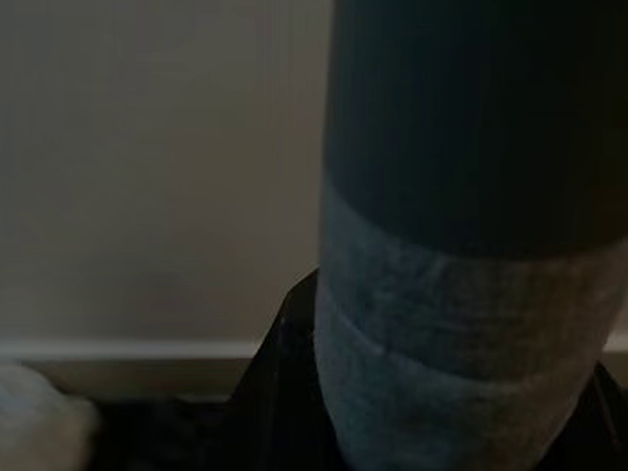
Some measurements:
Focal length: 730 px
### What's the z-distance of the spot at pixel [68, 446] from the camera? Tell me briefly.
Its depth is about 0.724 meters.

### What's the z-distance of the spot at pixel [328, 425] from the camera? Tell me briefly.
Its depth is about 0.066 meters.

### What's the z-distance of the spot at pixel [301, 414] from the camera? Tell me briefly.
Its depth is about 0.067 meters.

### What's the z-distance of the spot at pixel [288, 305] from the camera? Tell me briefly.
Its depth is about 0.080 meters.

### What's the z-distance of the spot at pixel [507, 369] from the camera? Tell me briefly.
Its depth is about 0.055 meters.

